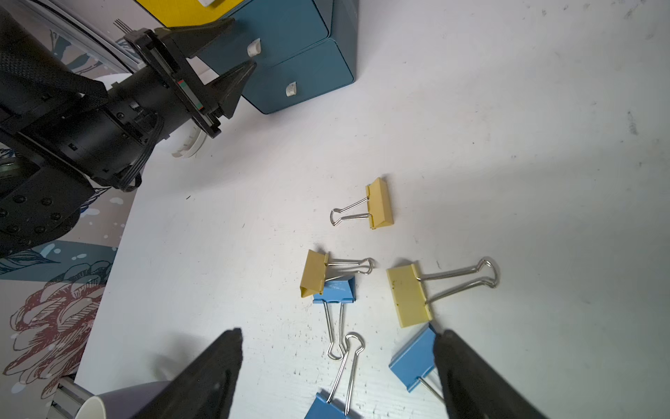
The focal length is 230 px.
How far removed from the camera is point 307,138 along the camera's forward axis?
0.37 m

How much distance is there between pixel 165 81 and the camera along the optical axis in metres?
0.23

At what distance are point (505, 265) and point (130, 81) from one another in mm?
380

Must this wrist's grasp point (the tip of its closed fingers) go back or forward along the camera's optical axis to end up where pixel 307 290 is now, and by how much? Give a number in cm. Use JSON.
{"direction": "forward", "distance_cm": 16.5}

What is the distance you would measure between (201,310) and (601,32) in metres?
0.58

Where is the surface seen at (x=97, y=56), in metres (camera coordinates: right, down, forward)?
(-0.621, -0.367, 0.609)

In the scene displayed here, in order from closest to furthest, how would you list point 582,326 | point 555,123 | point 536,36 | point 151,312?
point 582,326 < point 555,123 < point 536,36 < point 151,312

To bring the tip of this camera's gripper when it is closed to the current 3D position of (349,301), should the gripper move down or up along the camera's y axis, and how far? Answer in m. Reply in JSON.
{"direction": "down", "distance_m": 0.046}

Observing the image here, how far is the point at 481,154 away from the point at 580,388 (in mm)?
193

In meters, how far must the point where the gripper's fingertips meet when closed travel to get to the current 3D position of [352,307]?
0.18

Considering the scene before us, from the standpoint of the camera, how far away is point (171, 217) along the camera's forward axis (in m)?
0.49

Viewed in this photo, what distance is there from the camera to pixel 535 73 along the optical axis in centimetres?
24.7

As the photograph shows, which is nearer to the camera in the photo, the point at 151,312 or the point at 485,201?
the point at 485,201

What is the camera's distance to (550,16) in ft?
0.84

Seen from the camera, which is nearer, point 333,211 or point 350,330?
point 350,330

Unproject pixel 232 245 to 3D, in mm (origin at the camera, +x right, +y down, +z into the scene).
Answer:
(-169, 58, 383)

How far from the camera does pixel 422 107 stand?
0.973 ft

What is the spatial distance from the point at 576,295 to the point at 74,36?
3.336ft

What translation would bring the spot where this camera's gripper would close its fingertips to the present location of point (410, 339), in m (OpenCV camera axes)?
(0.072, 0.069, 0.132)

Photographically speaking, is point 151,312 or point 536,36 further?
point 151,312

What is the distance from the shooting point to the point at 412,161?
28.1cm

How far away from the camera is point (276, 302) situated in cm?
31.2

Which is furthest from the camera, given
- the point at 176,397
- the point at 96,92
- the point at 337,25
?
the point at 337,25

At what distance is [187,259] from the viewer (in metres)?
0.43

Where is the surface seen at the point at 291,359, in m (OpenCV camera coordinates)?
(-0.052, 0.168, 0.279)

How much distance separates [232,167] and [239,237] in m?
0.14

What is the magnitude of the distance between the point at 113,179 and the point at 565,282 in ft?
1.36
